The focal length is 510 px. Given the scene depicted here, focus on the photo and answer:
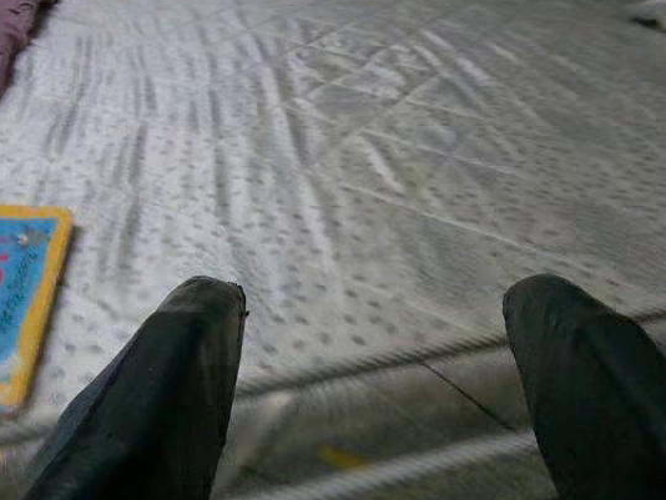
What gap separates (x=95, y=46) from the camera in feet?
2.190

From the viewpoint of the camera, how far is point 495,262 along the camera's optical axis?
1.184 ft

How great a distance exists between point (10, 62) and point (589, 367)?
0.723 metres

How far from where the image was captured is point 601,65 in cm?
69.0

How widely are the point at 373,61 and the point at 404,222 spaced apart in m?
0.345

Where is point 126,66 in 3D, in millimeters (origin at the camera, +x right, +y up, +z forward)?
(-247, 219, 619)

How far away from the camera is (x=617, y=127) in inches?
21.23

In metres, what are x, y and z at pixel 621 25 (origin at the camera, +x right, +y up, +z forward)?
(0.479, 0.372, 0.848)

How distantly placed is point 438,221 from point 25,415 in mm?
294

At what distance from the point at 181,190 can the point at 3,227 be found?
0.127 metres

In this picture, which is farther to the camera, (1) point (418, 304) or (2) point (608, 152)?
(2) point (608, 152)

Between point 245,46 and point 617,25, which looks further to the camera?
point 617,25

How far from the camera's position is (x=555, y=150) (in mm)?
495

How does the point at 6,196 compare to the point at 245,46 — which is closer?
the point at 6,196

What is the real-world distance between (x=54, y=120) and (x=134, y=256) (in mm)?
245

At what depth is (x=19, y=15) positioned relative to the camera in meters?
0.693

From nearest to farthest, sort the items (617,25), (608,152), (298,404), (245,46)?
(298,404) → (608,152) → (245,46) → (617,25)

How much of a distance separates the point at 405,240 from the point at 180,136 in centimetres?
24.8

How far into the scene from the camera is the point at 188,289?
8.8cm

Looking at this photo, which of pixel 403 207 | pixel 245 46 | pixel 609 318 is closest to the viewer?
pixel 609 318

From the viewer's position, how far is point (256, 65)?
63.1 centimetres

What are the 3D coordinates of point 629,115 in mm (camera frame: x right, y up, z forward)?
(330, 150, 567)

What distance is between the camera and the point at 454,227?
0.390 metres
